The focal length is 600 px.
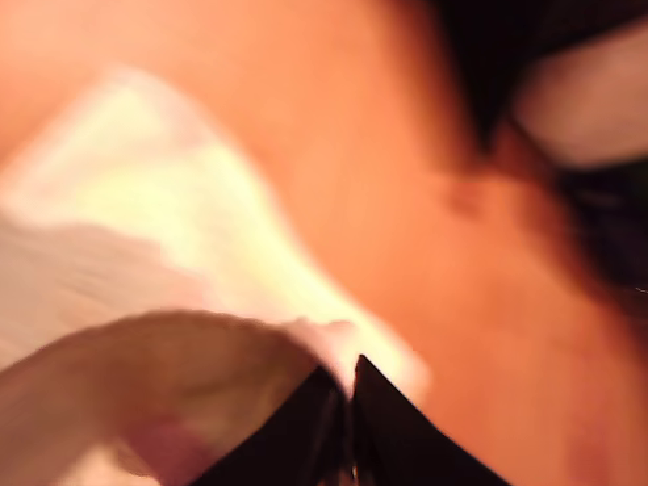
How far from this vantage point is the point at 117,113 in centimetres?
25.2

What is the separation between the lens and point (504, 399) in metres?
0.429

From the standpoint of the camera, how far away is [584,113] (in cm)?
49.7

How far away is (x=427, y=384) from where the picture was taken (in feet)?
1.211

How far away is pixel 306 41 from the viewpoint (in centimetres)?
34.9

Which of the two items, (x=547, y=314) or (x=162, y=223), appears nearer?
(x=162, y=223)

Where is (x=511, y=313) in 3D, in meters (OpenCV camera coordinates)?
(0.145, 0.055, 0.460)

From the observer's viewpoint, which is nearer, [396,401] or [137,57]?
[396,401]

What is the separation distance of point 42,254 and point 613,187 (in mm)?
493

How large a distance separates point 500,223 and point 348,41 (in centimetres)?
19.3

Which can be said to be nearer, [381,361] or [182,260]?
[182,260]

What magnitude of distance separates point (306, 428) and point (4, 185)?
0.172 meters

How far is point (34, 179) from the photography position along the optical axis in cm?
22.5

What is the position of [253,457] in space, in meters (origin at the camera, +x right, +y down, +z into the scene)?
(-0.010, 0.031, 0.087)

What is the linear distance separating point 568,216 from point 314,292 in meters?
0.354

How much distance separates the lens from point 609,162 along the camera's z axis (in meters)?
0.531

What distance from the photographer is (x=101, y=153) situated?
0.244m
